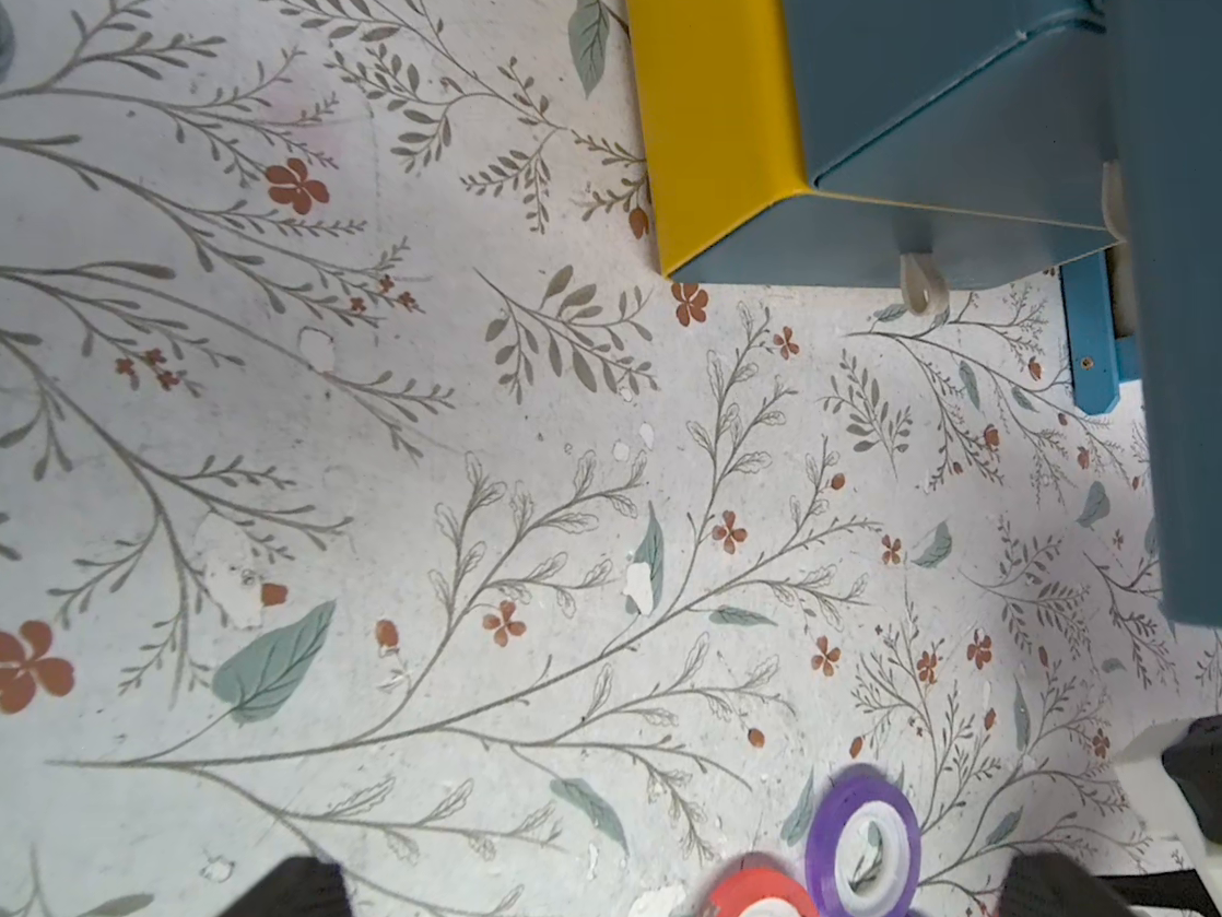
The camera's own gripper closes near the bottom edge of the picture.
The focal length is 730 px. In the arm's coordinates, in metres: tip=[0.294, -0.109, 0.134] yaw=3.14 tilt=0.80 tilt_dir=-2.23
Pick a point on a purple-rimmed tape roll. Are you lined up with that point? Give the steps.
Purple-rimmed tape roll: at (866, 827)
Spot straight below the gripper: (446, 729)
Error right in the image ≈ 0.157 m
Error up in the image ≈ -0.050 m
Image right, in the arm's axes = (cos(yaw), sin(yaw)) = (cos(3.14), sin(3.14)) = (-1.000, 0.002)
Image up, in the arm's axes = (-sin(yaw), cos(yaw)) = (-0.002, -1.000)
Move = error right × image right + error up × image up = 0.157 × (-1.000, 0.002) + (-0.050) × (-0.002, -1.000) = (-0.157, 0.050) m
New position = tip + move = (0.294, -0.109) + (-0.157, 0.050) = (0.137, -0.059) m
Distance to move = √((-0.157)² + 0.050²) = 0.165 m
Lined up (within 0.02 m)? 0.165 ≥ 0.02, so no
